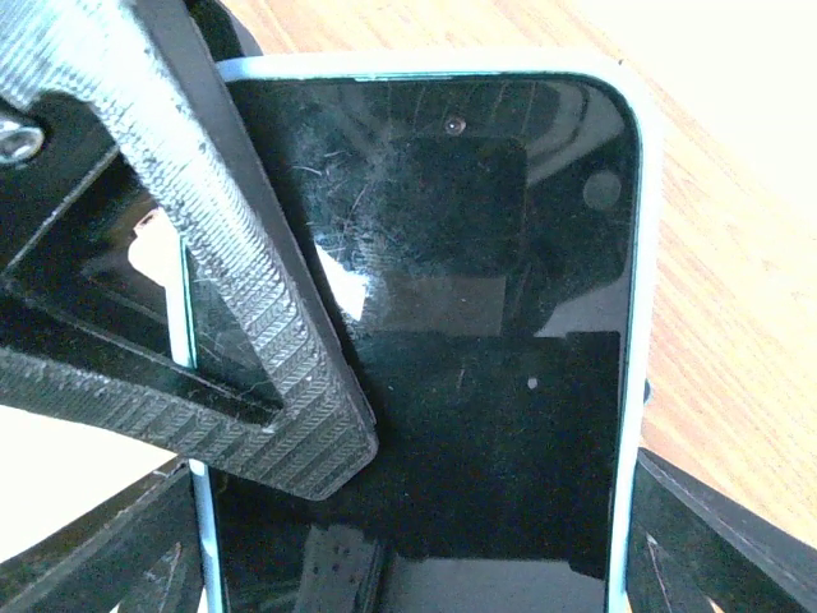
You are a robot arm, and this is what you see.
I need to point straight at the phone. How much left/right, how much up/down, in cm? Answer in a sentence.

Before approaching the phone, the arm must first move 0.9 centimetres right and 5.0 centimetres up.

If the end effector travels 2 centimetres straight along where it's pointed, does it stop short of the phone? (yes/no)

no

